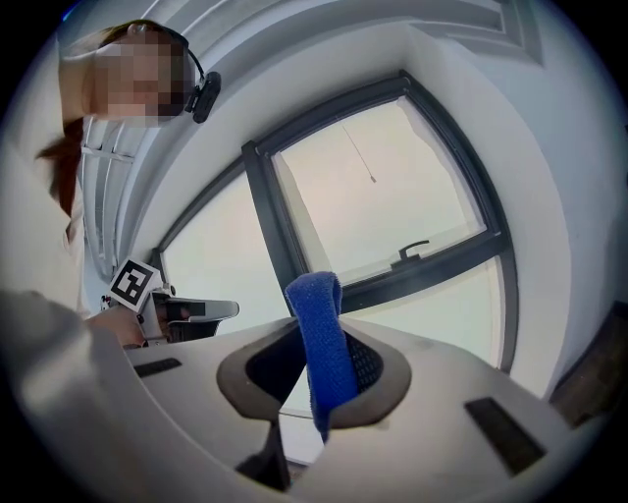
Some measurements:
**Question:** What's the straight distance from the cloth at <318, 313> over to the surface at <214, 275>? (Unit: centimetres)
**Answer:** 109.9cm

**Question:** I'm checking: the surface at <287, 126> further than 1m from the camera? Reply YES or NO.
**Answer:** NO

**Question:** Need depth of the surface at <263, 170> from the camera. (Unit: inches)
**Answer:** 25.6in

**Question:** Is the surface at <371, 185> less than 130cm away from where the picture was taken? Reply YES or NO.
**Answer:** YES

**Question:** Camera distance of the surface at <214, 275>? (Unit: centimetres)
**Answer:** 90.3cm

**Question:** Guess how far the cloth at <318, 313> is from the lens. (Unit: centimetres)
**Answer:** 7.9cm

